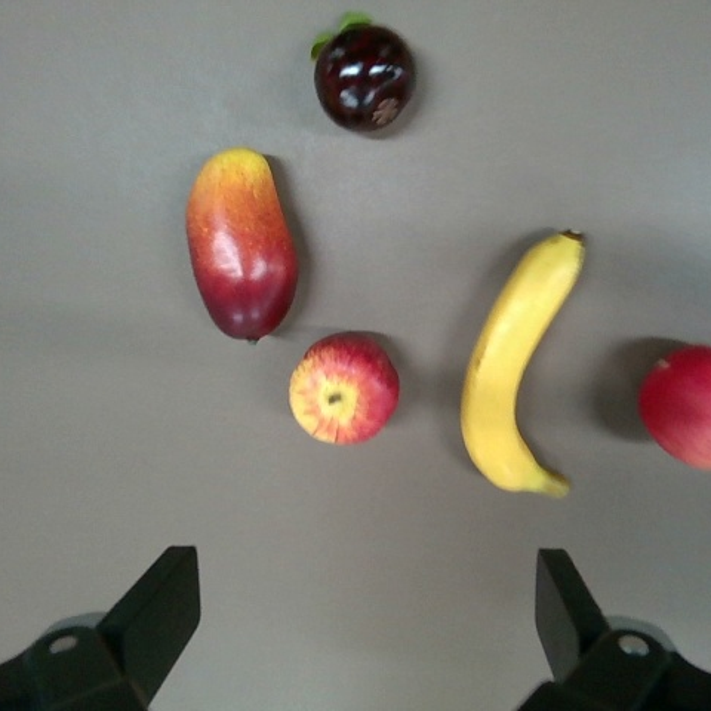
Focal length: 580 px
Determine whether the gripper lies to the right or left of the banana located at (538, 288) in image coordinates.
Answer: Left.
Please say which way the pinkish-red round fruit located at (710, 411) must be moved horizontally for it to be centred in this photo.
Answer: Left.
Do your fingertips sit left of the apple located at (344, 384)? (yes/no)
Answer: No.
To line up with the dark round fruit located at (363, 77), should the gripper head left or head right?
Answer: Left.
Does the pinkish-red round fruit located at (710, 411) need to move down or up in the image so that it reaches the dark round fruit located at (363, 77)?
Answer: Up.
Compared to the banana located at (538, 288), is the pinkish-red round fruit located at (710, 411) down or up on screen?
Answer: Down.
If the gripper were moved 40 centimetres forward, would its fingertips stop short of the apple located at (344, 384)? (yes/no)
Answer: No.
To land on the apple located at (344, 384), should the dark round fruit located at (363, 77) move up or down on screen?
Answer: Down.
